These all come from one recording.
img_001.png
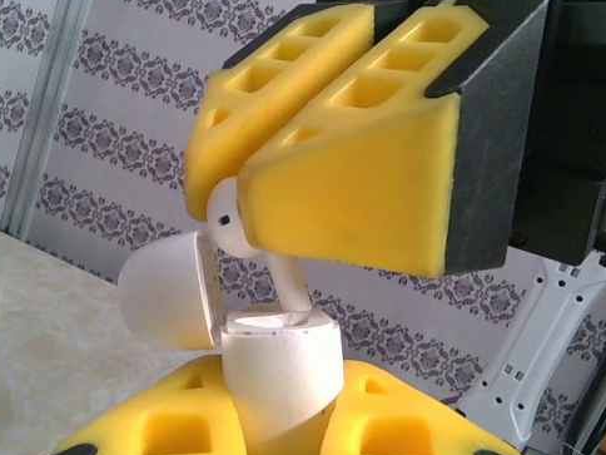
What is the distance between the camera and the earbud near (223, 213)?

89 millimeters

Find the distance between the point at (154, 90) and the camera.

818 millimeters

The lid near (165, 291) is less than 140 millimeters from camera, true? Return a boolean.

True

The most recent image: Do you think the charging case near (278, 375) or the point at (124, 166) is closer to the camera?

The charging case near (278, 375)

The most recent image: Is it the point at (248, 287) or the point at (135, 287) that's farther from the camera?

The point at (248, 287)

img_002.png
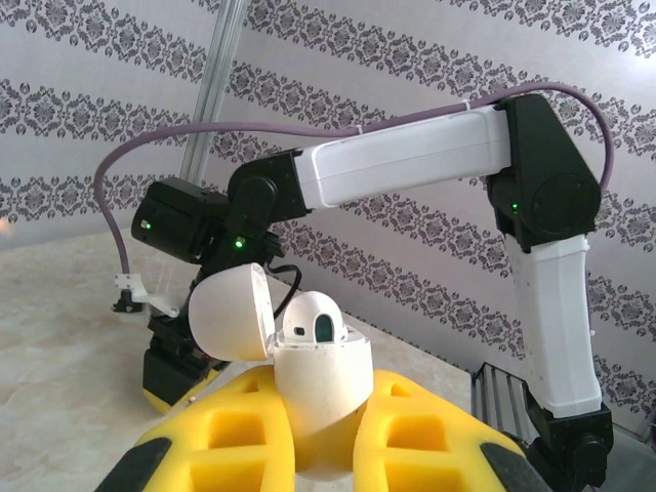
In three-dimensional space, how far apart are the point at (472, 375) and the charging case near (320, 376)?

795 millimeters

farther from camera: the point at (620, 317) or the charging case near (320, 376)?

The point at (620, 317)

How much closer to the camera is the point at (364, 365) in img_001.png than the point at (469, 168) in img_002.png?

252 millimeters

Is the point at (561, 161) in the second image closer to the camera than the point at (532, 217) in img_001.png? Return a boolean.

False

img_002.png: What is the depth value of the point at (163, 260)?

722 millimeters

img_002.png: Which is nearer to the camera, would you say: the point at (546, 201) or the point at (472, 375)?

The point at (546, 201)

